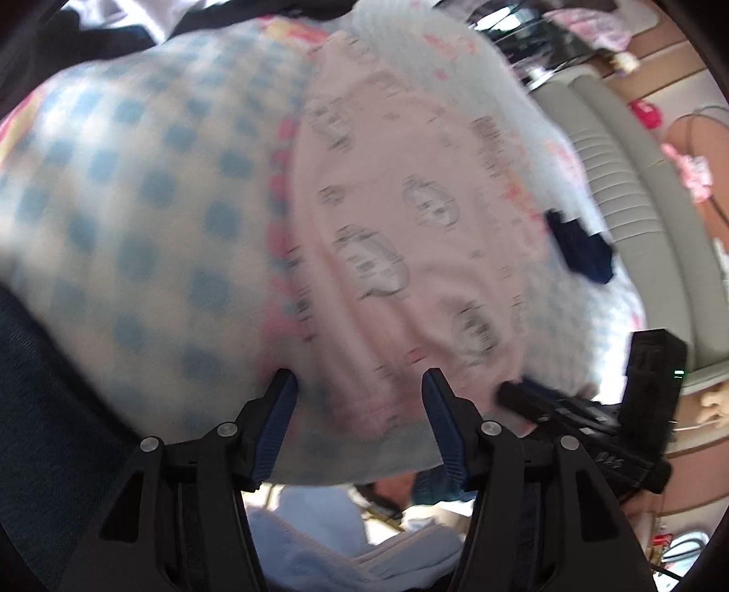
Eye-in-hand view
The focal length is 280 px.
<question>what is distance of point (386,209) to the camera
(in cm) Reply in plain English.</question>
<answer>Its depth is about 15.9 cm.</answer>
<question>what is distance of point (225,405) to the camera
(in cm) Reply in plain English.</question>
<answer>Its depth is about 9.4 cm.</answer>
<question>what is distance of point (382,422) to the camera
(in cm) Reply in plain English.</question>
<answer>Its depth is about 13.0 cm.</answer>
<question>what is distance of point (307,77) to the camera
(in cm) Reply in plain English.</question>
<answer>Its depth is about 17.1 cm.</answer>
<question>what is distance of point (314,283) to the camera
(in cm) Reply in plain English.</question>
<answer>Its depth is about 12.3 cm.</answer>
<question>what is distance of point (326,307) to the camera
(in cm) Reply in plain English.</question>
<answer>Its depth is about 12.3 cm.</answer>
